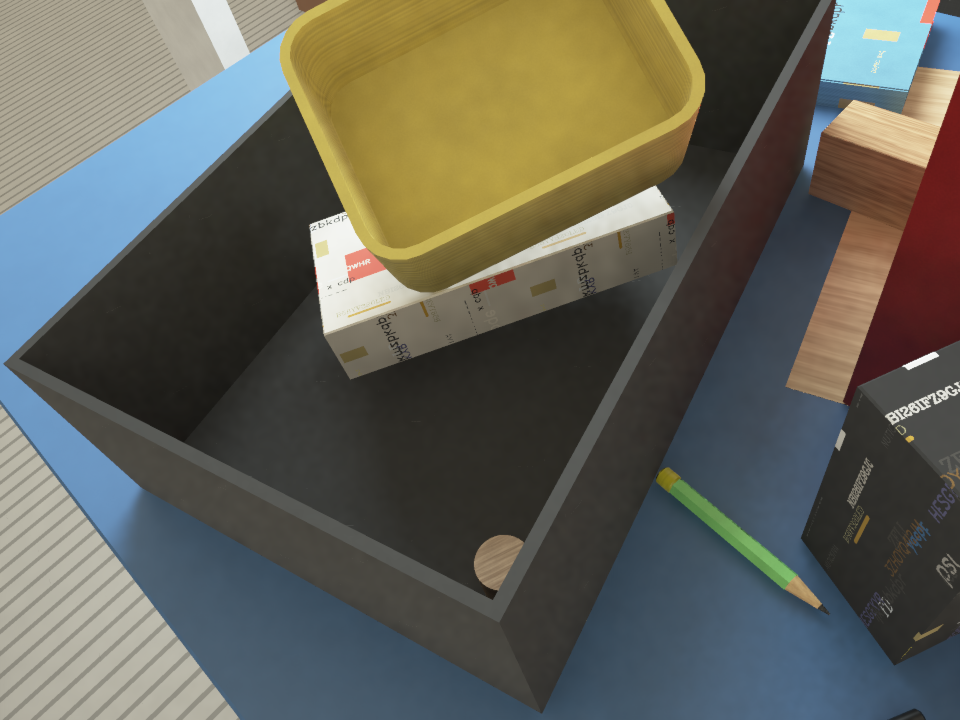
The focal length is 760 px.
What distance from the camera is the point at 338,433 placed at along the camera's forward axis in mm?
434

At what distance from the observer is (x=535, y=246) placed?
0.383 m

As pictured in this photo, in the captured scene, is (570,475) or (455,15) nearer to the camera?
(570,475)

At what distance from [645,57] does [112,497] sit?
374mm

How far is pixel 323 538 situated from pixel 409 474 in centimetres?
13.5

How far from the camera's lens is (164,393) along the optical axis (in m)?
0.426

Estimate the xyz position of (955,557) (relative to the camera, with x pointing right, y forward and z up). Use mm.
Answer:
(152, 244, -63)

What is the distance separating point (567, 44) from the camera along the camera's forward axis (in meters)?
0.386

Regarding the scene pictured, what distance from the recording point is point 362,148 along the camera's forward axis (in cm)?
39.3

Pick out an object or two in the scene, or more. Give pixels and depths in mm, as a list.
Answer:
- bin (488, 119): 386 mm

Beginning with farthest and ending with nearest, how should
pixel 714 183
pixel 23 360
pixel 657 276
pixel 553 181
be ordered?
1. pixel 714 183
2. pixel 657 276
3. pixel 23 360
4. pixel 553 181

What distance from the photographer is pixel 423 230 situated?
38.2 cm

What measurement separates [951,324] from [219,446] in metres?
0.374

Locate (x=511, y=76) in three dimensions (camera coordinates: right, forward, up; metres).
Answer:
(0.016, 0.387, 0.144)

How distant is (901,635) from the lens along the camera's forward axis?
0.300 m

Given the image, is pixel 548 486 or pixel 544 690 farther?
pixel 548 486

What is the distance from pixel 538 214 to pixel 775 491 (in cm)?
17.8

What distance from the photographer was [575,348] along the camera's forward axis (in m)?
0.441
